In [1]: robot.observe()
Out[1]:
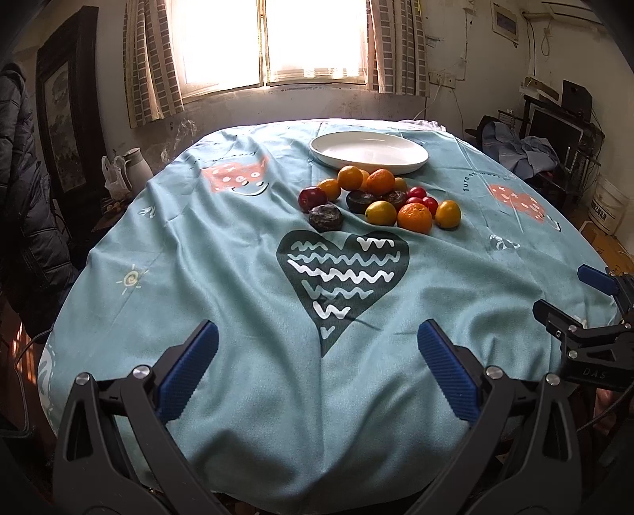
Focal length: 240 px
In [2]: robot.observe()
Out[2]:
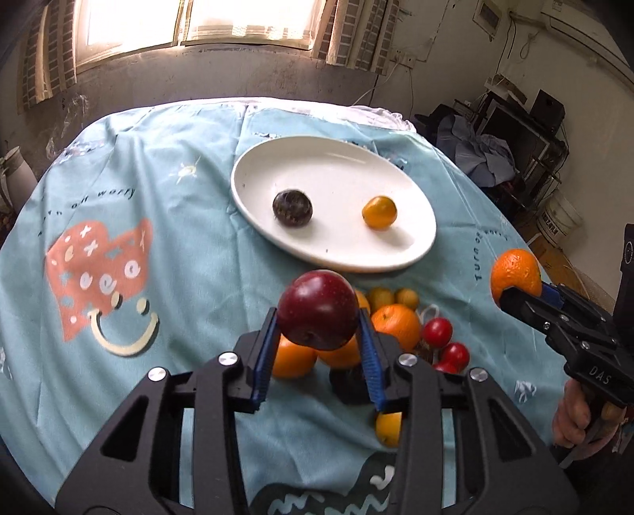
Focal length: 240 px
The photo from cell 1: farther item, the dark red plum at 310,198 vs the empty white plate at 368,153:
the empty white plate
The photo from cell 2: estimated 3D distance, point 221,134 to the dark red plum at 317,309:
378 millimetres
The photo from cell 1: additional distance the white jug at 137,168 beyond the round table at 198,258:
544 millimetres
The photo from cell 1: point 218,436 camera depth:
112 millimetres
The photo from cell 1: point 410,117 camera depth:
1192 millimetres
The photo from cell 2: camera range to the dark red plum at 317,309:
99 millimetres
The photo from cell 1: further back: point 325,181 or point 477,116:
point 477,116
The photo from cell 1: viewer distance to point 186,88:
1004 millimetres
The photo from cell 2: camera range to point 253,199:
259 millimetres
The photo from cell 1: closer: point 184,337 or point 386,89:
point 184,337
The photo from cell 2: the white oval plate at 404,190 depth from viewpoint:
335 millimetres
